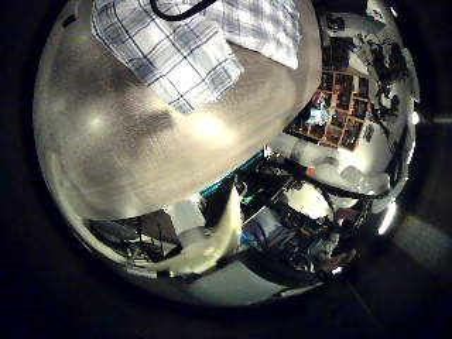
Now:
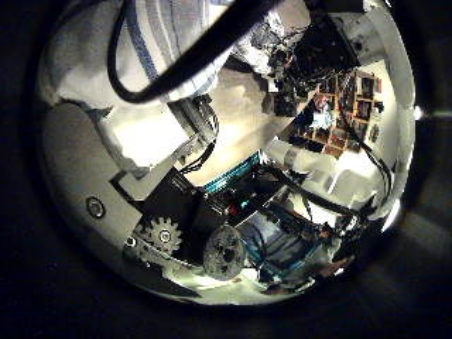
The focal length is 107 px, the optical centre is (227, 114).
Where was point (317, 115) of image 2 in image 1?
[314, 110]
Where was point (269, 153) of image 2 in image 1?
[275, 146]
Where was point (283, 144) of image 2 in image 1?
[289, 137]
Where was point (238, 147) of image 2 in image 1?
[253, 137]
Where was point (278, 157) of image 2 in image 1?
[286, 151]
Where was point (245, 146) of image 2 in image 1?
[260, 135]
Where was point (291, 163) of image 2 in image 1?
[299, 154]
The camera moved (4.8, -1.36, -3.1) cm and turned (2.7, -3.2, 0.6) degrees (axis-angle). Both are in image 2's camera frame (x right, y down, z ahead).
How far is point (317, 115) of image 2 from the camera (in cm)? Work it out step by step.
Match in image 1: (314, 110)
Lens distortion: too large to triangulate
Estimated depth ~ 118.3 cm
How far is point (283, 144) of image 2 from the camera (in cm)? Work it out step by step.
Match in image 1: (289, 137)
Lens distortion: too large to triangulate
Estimated depth ~ 40.5 cm
